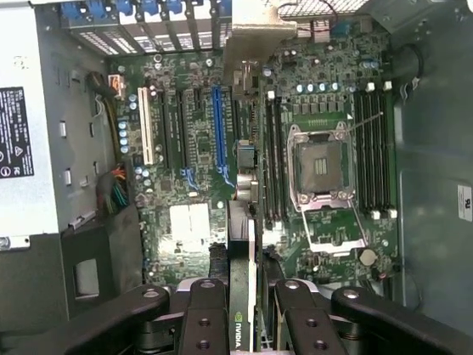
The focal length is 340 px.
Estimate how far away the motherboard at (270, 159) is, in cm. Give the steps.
Real span: about 30.6 cm
Endpoints: (132, 171), (393, 149)
Span in the image = sqrt((393 - 132)^2 + (171 - 149)^2) = 262 px
Depth = focal length * real span / span in the image = 340 * 30.6 / 262 = 39.7 cm
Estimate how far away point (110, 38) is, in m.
0.31
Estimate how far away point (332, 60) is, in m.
0.39
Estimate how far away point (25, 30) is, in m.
0.23
